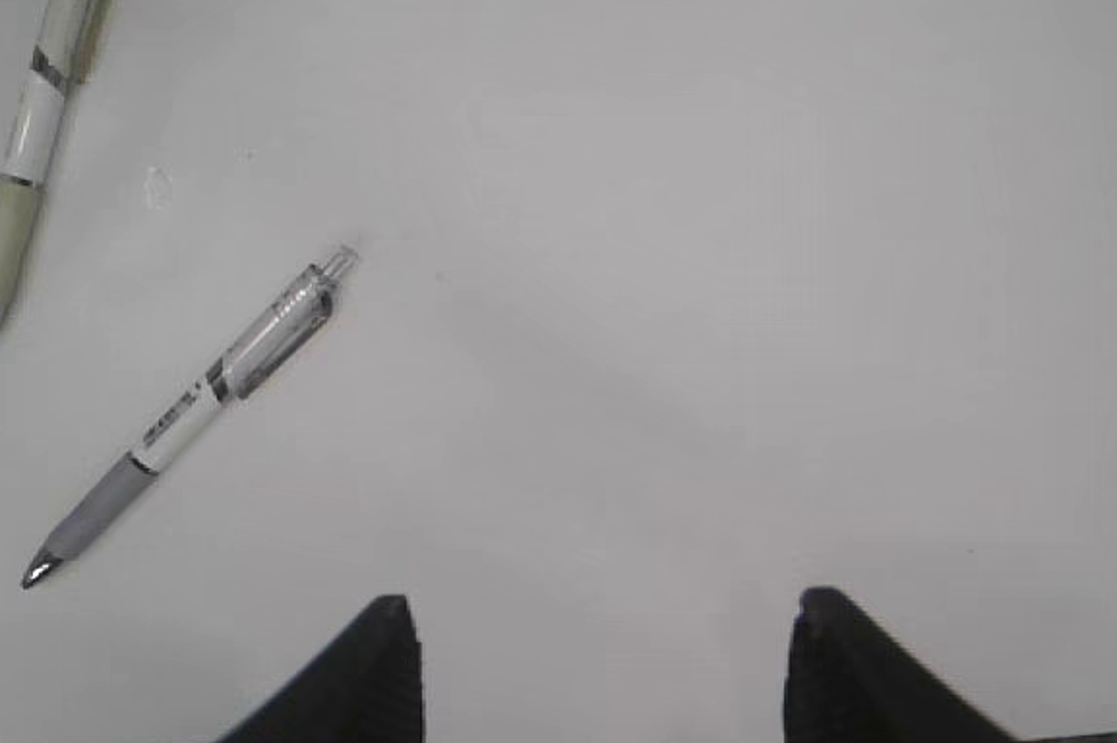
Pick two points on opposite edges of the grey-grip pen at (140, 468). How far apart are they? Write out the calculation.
Actual span ~ 15.1 cm
Edge pixels: (23, 586), (354, 255)
Apparent span = sqrt((354 - 23)**2 + (586 - 255)**2) = 468 px
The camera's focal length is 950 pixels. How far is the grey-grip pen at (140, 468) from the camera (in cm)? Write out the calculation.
Distance from the camera = focal length * actual span / apparent span = 950 * 15.1 / 468 = 30.7 cm
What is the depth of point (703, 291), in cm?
33.1
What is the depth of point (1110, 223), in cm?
34.3
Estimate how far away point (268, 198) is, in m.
0.315
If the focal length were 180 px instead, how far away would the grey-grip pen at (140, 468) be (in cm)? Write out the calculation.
Distance from the camera = focal length * actual span / apparent span = 180 * 15.1 / 468 = 5.8 cm
